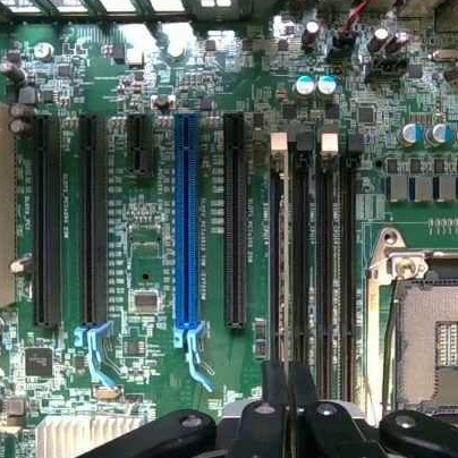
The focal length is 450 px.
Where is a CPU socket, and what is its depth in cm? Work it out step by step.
Location: (452, 345)
Opposite edges: (452, 280), (452, 413)
Size in pixels = 413 - 280 = 133 px
Physical size ≈ 5.8 cm
Depth = focal length * physical size / size in pixels = 450 * 5.8 / 133 = 19.6 cm
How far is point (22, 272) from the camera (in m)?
0.189
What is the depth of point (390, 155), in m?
0.195
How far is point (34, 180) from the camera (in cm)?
19.0
